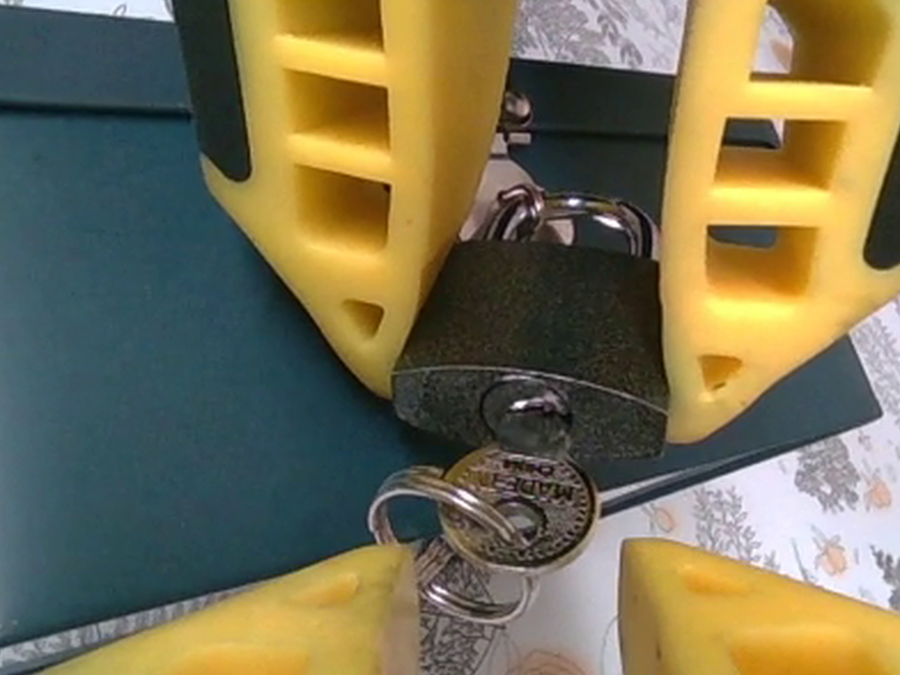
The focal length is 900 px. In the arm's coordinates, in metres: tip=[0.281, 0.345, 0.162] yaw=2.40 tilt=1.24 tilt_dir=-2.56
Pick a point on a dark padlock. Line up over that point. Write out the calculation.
Dark padlock: pixel (526, 347)
Spot straight below the gripper: (520, 584)
Offset right in the image: about -0.005 m
Offset up in the image: about 0.023 m
Image right, in the arm's axes = (cos(yaw), sin(yaw)) = (cos(2.40), sin(2.40)) = (-0.737, 0.675)
Image up, in the arm's axes = (-sin(yaw), cos(yaw)) = (-0.675, -0.737)
Move = offset right * image right + offset up * image up = -0.005 * (-0.737, 0.675) + 0.023 * (-0.675, -0.737) = (-0.012, -0.020) m
Target = tip + move = (0.281, 0.345) + (-0.012, -0.020) = (0.269, 0.325) m
Distance to move = sqrt((-0.012)^2 + (-0.020)^2) = 0.023 m
Lined up already (within 0.02 m)? 0.023 >= 0.02, so no
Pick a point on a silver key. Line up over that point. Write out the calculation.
Silver key: pixel (533, 501)
Spot straight below the gripper: (520, 584)
Offset right in the image: about 0.000 m
Offset up in the image: about 0.008 m
Image right, in the arm's axes = (cos(yaw), sin(yaw)) = (cos(2.40), sin(2.40)) = (-0.737, 0.675)
Image up, in the arm's axes = (-sin(yaw), cos(yaw)) = (-0.675, -0.737)
Move = offset right * image right + offset up * image up = 0.000 * (-0.737, 0.675) + 0.008 * (-0.675, -0.737) = (-0.005, -0.006) m
Target = tip + move = (0.281, 0.345) + (-0.005, -0.006) = (0.276, 0.339) m
Distance to move = sqrt((-0.005)^2 + (-0.006)^2) = 0.008 m
Lined up already (within 0.02 m)? 0.008 < 0.02, so yes
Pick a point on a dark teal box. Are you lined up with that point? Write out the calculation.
Dark teal box: pixel (70, 359)
Spot straight below the gripper: (520, 584)
Offset right in the image: about -0.046 m
Offset up in the image: about 0.021 m
Image right, in the arm's axes = (cos(yaw), sin(yaw)) = (cos(2.40), sin(2.40)) = (-0.737, 0.675)
Image up, in the arm's axes = (-sin(yaw), cos(yaw)) = (-0.675, -0.737)
Move = offset right * image right + offset up * image up = -0.046 * (-0.737, 0.675) + 0.021 * (-0.675, -0.737) = (0.020, -0.047) m
Target = tip + move = (0.281, 0.345) + (0.020, -0.047) = (0.301, 0.298) m
Distance to move = sqrt(0.020^2 + (-0.047)^2) = 0.051 m
Lined up (within 0.02 m)? 0.051 >= 0.02, so no
